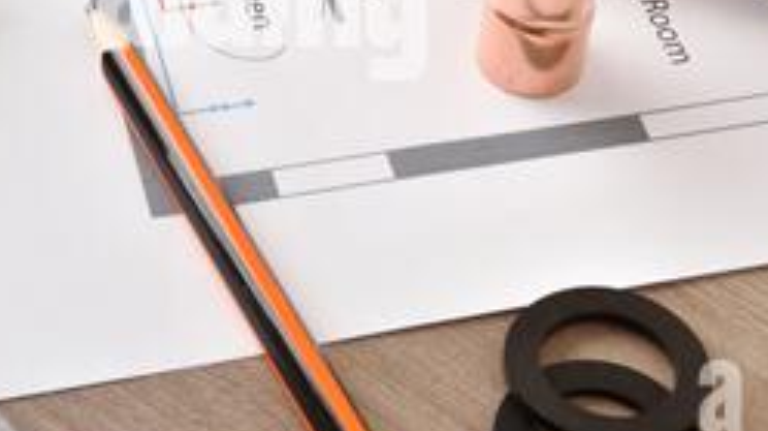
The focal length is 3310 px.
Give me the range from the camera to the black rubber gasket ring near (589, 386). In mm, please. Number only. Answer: 447
